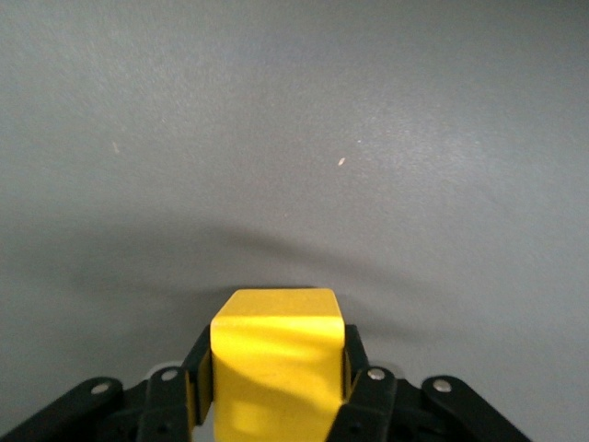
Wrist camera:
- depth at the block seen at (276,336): 5.2 in
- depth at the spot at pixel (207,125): 7.5 in
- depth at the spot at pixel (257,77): 7.4 in
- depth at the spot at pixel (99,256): 7.6 in
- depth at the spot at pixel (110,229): 7.6 in
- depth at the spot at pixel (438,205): 7.7 in
